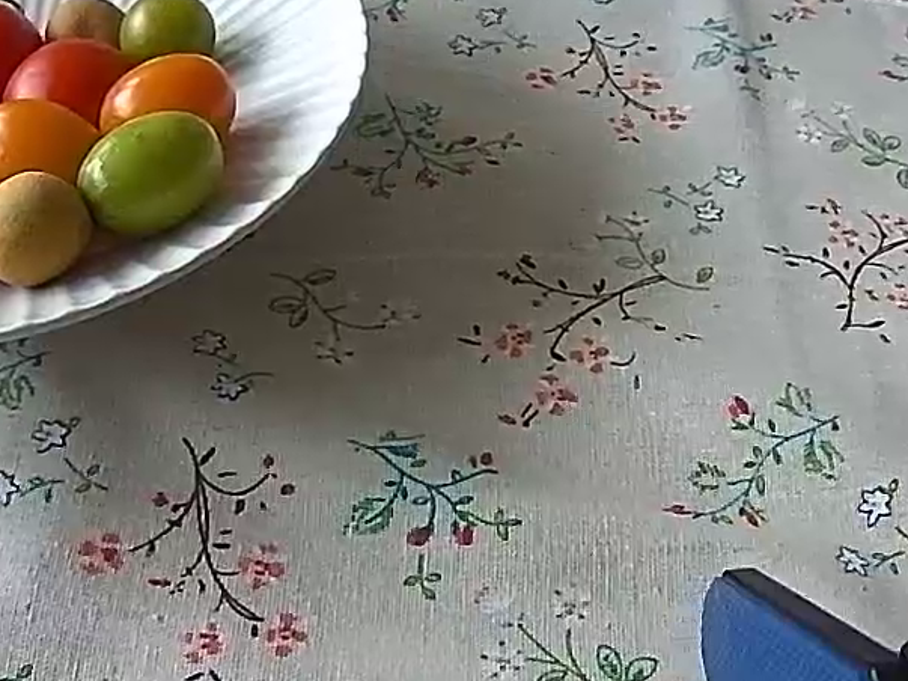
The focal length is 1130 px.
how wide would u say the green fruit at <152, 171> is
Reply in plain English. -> The green fruit at <152, 171> is approximately 34 mm in width.
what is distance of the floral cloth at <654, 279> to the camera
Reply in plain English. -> Along the camera's viewing axis, the floral cloth at <654, 279> is 301 mm out.
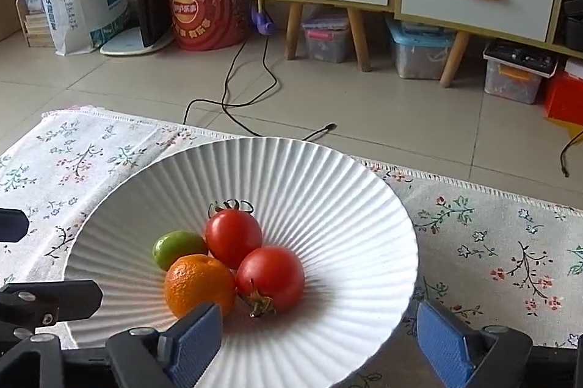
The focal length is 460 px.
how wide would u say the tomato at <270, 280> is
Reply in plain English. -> The tomato at <270, 280> is approximately 38 mm in width.
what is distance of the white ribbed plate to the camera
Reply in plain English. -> Along the camera's viewing axis, the white ribbed plate is 303 mm out.
